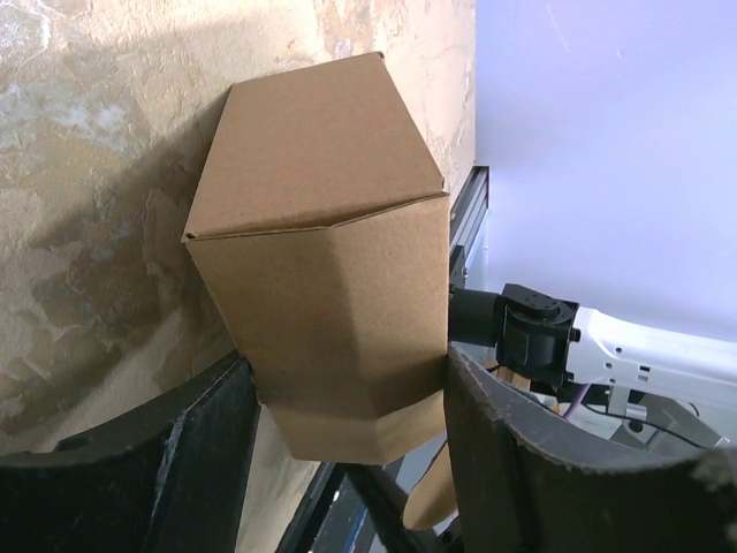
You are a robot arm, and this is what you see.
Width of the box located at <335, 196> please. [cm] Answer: ~6.6 centimeters
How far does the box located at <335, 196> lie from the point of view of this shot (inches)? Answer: ~4.3 inches
